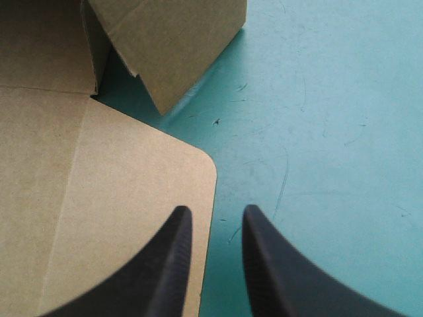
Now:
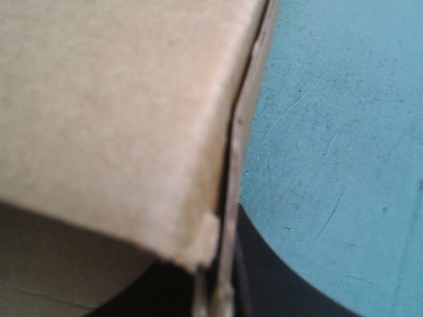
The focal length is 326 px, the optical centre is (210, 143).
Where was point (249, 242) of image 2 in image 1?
on the gripper
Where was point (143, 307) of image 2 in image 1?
on the gripper
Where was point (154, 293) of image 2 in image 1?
on the gripper
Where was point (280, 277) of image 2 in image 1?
on the gripper
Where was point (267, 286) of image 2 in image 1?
on the gripper
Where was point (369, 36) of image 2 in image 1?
out of view
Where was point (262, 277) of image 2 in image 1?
on the gripper
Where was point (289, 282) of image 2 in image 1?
on the gripper
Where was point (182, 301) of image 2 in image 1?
on the gripper
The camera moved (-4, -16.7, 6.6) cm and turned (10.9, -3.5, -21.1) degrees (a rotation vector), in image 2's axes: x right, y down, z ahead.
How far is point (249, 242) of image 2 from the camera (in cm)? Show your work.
In image 1: it moves with the camera, so can't triangulate
Estimated depth ≈ 9.1 cm
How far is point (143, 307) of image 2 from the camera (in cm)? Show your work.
In image 1: it moves with the camera, so can't triangulate
Estimated depth ≈ 6.2 cm
